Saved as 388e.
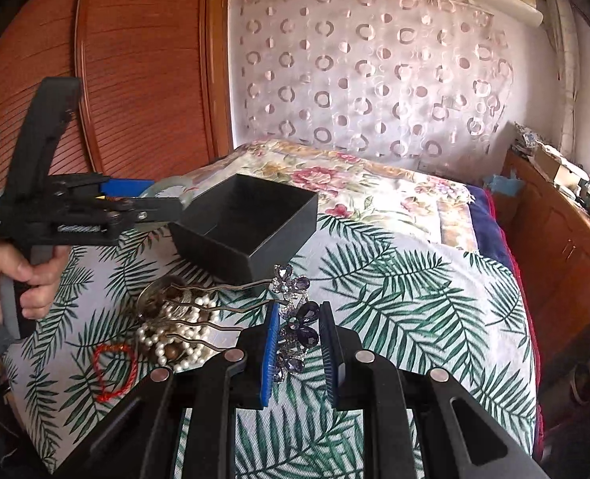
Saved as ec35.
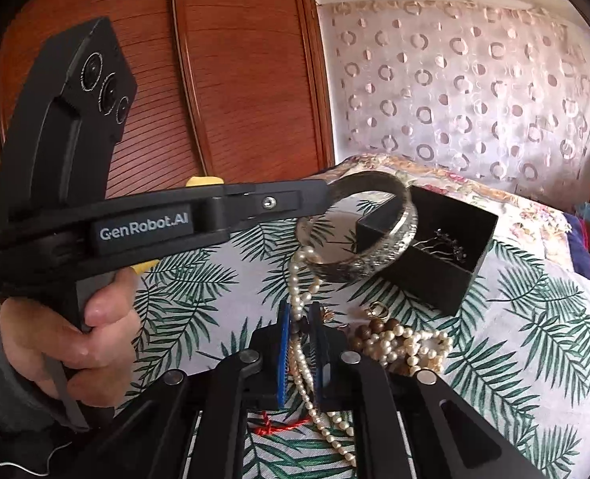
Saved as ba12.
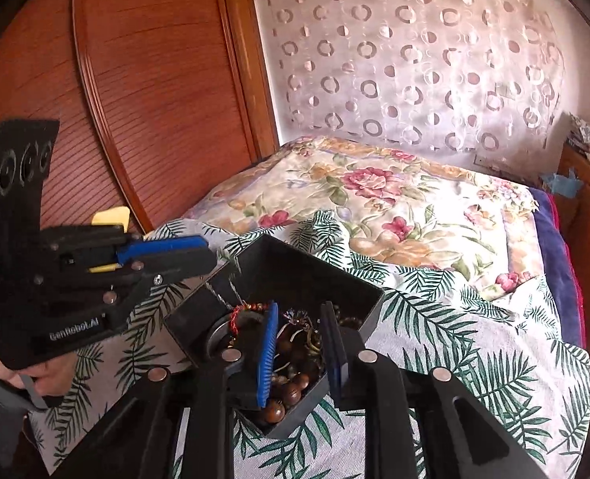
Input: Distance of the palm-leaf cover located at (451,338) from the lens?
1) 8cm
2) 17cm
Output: 2) 17cm
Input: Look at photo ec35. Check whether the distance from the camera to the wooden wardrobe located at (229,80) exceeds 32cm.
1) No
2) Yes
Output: 2) Yes
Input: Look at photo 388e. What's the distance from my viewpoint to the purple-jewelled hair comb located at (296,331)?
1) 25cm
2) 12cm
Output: 2) 12cm
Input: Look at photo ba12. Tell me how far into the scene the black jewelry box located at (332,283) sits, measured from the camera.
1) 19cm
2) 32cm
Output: 1) 19cm
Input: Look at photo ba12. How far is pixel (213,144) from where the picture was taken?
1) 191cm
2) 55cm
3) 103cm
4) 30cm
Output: 3) 103cm
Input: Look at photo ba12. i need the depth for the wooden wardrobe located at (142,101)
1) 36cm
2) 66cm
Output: 2) 66cm
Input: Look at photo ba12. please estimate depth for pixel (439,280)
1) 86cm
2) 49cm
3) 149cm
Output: 2) 49cm
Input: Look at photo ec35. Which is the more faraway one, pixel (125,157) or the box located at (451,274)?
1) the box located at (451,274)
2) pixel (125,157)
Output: 2) pixel (125,157)
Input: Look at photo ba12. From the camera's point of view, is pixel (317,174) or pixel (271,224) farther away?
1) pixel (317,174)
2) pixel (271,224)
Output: 1) pixel (317,174)
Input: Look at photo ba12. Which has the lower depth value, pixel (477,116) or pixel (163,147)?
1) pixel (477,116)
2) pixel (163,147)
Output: 2) pixel (163,147)
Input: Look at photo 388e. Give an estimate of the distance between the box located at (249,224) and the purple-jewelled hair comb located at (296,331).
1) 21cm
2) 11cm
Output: 1) 21cm
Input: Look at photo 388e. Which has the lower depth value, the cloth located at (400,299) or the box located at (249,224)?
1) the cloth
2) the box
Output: 1) the cloth
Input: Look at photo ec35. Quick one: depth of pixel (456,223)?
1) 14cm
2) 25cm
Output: 2) 25cm
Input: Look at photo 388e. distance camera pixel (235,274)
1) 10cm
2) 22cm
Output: 2) 22cm
